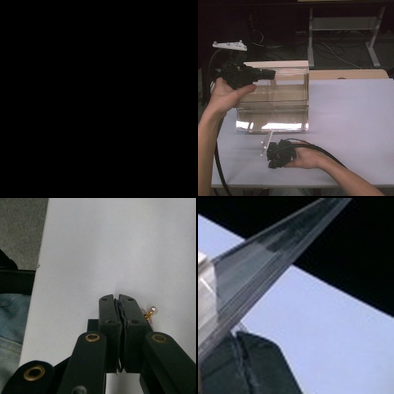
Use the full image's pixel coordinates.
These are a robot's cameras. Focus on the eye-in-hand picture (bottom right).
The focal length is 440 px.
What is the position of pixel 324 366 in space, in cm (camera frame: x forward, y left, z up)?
(57.3, -3.4, -9.1)

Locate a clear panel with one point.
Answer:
[294, 229]

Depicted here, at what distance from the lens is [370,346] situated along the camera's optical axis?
63.8 cm

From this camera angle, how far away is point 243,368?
0.101 m

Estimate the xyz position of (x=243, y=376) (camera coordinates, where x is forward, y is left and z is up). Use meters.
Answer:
(0.095, 0.011, -0.018)

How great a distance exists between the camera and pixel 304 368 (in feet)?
1.821

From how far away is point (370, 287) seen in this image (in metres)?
1.223

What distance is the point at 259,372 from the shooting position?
0.099 m

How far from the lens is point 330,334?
2.061 ft

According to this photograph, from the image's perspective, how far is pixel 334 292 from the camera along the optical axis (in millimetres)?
713

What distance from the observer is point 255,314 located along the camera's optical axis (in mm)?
605
